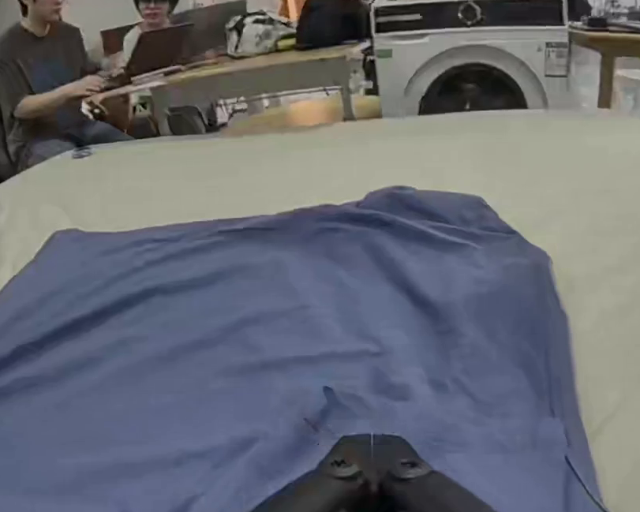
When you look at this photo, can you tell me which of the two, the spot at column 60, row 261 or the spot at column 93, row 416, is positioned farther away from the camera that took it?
The spot at column 60, row 261
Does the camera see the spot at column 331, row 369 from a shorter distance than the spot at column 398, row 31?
Yes
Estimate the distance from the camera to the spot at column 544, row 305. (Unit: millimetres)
About 316 mm
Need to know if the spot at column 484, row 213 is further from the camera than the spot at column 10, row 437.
Yes
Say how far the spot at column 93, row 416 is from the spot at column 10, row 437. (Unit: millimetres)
About 81 mm
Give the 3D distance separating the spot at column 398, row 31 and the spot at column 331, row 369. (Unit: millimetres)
About 1178 mm
